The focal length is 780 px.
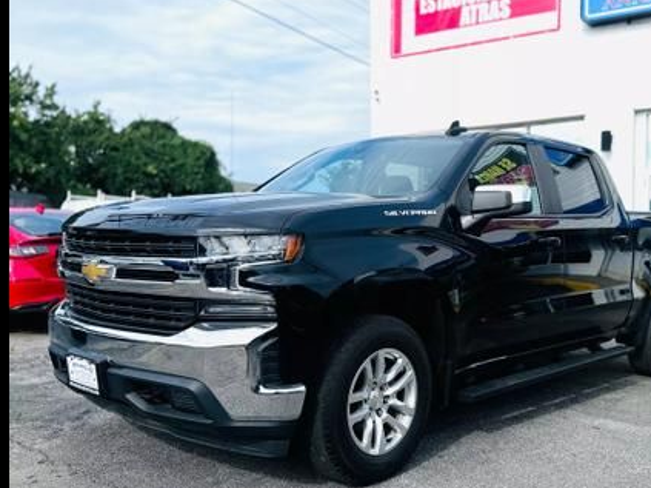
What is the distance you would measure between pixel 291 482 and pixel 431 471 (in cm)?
72

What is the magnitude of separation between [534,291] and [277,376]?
196 cm

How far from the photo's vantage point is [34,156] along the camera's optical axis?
37130mm

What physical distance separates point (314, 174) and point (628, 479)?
2.56 m

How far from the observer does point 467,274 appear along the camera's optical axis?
4107 millimetres

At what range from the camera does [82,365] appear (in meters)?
3.78

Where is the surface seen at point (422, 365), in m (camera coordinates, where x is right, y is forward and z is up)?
(0.49, 3.86, -0.61)

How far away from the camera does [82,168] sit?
4373cm

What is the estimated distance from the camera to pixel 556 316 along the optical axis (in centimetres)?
483

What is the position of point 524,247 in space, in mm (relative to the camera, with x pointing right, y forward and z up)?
(1173, 4525, -18)

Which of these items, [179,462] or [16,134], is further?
[16,134]

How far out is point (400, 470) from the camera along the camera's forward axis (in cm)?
387

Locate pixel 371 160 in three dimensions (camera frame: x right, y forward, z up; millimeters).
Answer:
(286, 4800, 512)

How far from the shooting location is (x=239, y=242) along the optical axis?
11.2ft

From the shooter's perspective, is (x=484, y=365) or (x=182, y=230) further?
(x=484, y=365)

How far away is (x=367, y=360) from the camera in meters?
3.61

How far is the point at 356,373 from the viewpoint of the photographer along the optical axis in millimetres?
3550

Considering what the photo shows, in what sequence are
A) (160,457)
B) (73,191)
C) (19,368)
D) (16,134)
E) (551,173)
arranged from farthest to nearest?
(73,191) → (16,134) → (19,368) → (551,173) → (160,457)

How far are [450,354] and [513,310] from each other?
1.90ft

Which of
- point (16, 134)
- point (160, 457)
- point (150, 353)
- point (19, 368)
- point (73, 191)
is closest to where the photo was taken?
point (150, 353)

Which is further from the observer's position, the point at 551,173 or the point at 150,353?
the point at 551,173

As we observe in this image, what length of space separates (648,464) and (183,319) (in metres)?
2.54

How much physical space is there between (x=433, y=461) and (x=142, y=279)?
5.82 feet
